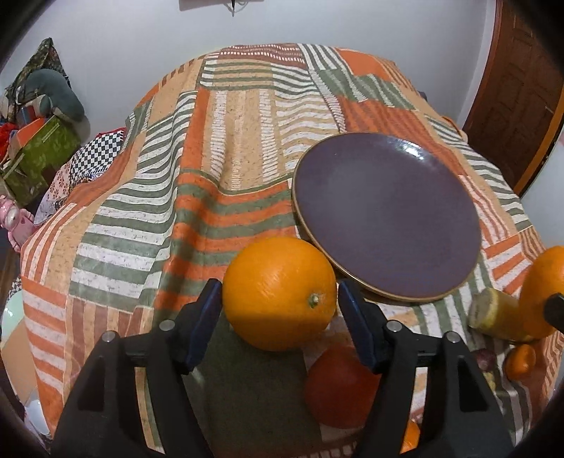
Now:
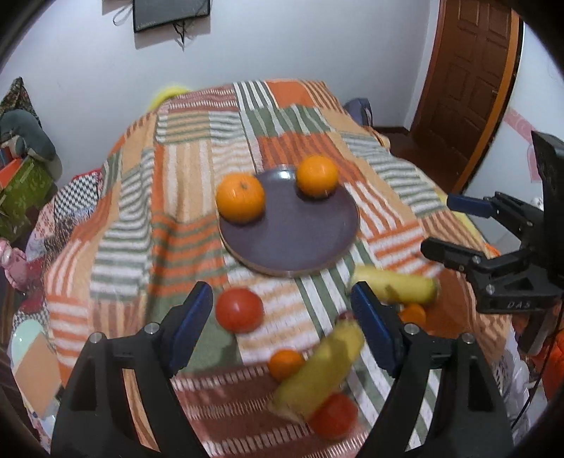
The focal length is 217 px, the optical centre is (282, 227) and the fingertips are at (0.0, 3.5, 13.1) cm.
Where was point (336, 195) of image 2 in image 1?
[449, 184]
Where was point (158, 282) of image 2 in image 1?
[178, 285]
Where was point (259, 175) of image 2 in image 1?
[349, 136]
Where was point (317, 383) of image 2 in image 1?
out of view
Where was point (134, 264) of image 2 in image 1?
[141, 248]
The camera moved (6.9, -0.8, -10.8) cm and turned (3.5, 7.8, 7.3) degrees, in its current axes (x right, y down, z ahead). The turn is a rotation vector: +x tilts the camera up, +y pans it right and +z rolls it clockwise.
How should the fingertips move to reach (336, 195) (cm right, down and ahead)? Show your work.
In image 1: (449, 184)
Lens distortion: too large to triangulate
Depth ≈ 32.6 cm
Right of the camera ≈ 8.3 cm
Down from the camera ≈ -5.0 cm
Offset = (right, down, depth) - fingertips = (8.3, -5.0, 32.6) - (0.0, 3.5, 13.1) = (8.3, -8.5, 19.5) cm
Would the fingertips close on that exact spot? no
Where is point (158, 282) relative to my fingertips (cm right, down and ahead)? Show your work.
In image 1: (178, 285)
Lens distortion: noticeable, but triangulation still works here
Without the rotation = (178, 285) rotated by (-3.5, -7.8, -7.3) degrees = (146, 321)
Parallax in y = 321 - 282 = 39 px
Pixels from centre = 321 - 227 = 94 px
Depth = (focal length · move down - pixels from centre · move ahead) / parallax = (217 · (-0.8) - 94 · (-10.8)) / 39 = (-173.6 - (-1015.2)) / 39 = 841.6 / 39 = 21.6 cm
Right of the camera ≈ -14.4 cm
Down from the camera ≈ 6.4 cm
Offset = (right, down, depth) - fingertips = (-14.4, 6.4, 21.6) - (0.0, 3.5, 13.1) = (-14.4, 2.9, 8.5) cm
Would the fingertips close on that exact spot? no
